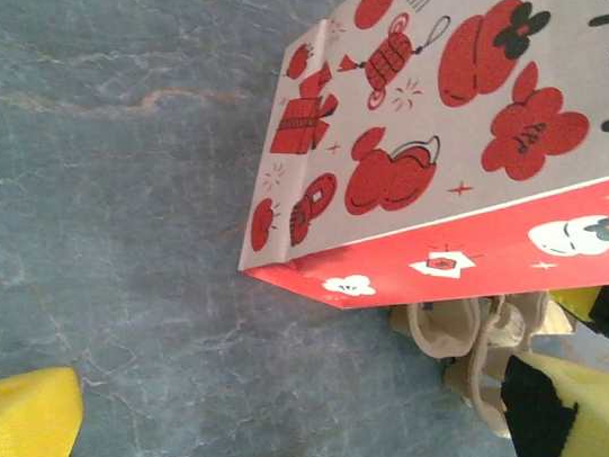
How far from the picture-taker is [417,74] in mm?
248

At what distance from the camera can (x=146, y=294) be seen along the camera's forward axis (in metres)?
0.271

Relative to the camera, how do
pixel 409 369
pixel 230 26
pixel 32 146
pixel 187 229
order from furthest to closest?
1. pixel 409 369
2. pixel 230 26
3. pixel 187 229
4. pixel 32 146

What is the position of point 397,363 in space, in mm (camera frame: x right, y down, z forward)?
(86, 124, 417)

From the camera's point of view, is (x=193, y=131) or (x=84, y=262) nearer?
(x=84, y=262)

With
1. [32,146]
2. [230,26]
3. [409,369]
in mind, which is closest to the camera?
[32,146]

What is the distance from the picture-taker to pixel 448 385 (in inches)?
17.99

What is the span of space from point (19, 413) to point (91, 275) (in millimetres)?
192

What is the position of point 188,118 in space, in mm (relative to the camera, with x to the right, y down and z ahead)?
(-84, -79, 313)

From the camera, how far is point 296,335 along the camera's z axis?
13.52 inches

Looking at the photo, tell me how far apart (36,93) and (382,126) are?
20.2cm

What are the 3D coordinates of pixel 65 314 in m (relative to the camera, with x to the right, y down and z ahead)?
(-0.132, 0.047, 0.238)

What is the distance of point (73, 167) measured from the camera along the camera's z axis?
0.834 ft

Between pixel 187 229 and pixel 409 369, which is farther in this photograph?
pixel 409 369

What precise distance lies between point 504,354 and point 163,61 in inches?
17.37

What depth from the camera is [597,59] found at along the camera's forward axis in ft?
0.549

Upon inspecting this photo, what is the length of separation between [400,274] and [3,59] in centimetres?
26.3

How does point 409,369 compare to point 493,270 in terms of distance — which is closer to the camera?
point 493,270

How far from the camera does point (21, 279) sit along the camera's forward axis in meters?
0.227

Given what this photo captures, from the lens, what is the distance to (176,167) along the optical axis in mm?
300

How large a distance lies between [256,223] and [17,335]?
0.162 metres

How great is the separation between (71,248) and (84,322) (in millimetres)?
43

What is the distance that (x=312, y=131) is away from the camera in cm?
31.9
